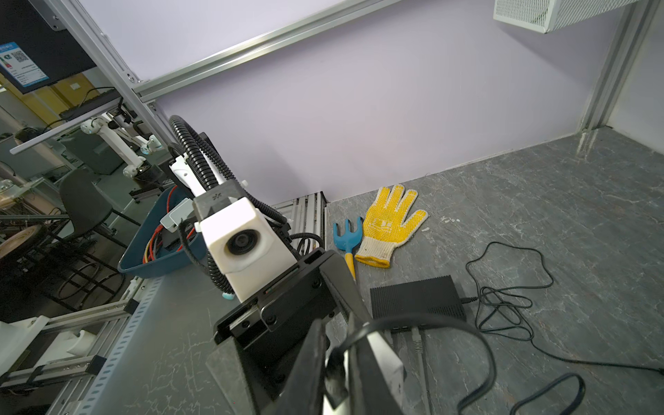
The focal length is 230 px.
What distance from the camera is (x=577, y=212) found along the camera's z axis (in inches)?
16.92

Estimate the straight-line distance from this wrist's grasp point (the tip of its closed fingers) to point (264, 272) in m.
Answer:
0.098

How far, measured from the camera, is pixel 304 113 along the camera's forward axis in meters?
0.563

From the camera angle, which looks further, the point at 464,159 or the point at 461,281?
the point at 464,159

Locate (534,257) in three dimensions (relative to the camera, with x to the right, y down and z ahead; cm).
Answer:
(34.0, 9.4, 39.8)

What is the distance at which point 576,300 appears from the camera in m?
0.340

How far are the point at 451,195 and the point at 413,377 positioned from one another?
0.365 meters

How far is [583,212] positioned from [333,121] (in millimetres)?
523

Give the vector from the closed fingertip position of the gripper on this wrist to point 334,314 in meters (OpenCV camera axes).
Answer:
(0.000, 0.044, 0.111)

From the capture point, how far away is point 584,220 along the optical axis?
0.416 metres

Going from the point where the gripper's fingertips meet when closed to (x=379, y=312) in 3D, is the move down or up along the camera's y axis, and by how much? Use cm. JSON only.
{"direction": "down", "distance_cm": 12.4}

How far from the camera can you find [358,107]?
55.9cm

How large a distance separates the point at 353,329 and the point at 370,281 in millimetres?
392

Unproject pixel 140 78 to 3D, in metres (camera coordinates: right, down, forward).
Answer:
(-0.426, -0.246, 0.507)

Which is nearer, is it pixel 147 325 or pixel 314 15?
pixel 314 15

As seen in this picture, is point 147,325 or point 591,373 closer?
point 591,373

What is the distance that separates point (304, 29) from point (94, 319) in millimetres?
837

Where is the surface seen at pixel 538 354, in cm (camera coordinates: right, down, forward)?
(27.2, 19.5, 31.2)

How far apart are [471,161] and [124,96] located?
0.858 metres

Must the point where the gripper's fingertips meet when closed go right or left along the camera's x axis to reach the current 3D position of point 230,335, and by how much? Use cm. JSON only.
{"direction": "left", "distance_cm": 7.7}

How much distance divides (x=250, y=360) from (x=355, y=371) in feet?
0.420

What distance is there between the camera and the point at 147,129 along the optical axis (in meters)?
0.683

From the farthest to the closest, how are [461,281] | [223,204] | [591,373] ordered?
1. [461,281]
2. [591,373]
3. [223,204]

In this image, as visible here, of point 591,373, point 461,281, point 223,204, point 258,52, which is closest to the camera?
point 223,204

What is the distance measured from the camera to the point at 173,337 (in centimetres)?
50.6

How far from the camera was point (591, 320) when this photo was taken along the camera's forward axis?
31.9 cm

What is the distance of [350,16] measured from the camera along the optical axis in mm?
430
